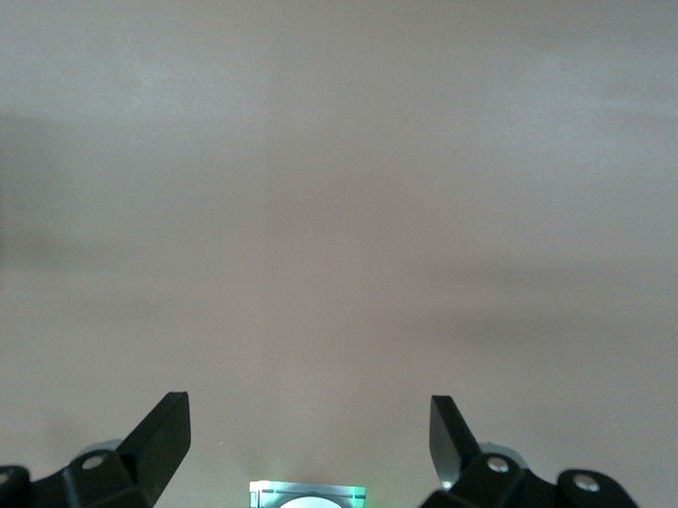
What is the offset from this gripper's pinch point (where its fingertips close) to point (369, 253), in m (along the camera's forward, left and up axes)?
(0.433, -0.051, 0.063)

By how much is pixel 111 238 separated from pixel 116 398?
26.4 cm

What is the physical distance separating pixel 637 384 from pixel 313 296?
530 millimetres

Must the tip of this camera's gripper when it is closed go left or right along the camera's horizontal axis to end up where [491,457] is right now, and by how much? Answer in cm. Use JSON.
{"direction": "right", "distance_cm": 5.0}

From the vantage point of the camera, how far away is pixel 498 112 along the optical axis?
551 millimetres

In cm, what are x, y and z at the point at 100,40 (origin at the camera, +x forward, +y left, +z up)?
(53.4, 31.8, 28.3)

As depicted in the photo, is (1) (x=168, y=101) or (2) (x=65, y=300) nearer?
(1) (x=168, y=101)

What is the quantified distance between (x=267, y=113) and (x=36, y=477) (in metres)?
0.719

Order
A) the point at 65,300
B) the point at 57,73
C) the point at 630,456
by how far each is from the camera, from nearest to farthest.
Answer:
the point at 57,73 < the point at 65,300 < the point at 630,456

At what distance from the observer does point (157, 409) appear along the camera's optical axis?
13.6cm

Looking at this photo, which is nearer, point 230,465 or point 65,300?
point 65,300

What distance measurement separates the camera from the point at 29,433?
670mm

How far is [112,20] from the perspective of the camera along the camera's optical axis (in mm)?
528

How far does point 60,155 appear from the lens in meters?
0.568

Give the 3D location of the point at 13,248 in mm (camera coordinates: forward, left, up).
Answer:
(598, 484, 11)

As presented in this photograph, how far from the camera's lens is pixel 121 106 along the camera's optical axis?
553mm

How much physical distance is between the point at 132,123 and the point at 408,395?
569 millimetres

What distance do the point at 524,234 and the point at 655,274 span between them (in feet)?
0.685

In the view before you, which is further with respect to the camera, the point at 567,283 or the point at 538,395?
the point at 538,395

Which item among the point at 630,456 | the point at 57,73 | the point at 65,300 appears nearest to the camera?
the point at 57,73

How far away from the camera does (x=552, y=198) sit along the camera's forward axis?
0.576 meters

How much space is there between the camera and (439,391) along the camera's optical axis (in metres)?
0.647

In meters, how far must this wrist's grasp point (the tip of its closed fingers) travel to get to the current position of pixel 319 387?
0.506

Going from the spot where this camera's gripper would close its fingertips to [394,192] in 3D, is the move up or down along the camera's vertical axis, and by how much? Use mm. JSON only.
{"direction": "up", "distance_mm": 149}

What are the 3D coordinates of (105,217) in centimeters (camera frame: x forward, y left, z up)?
(58.7, 34.1, 5.5)

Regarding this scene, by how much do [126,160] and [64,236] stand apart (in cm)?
15.1

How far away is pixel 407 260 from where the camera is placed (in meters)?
0.599
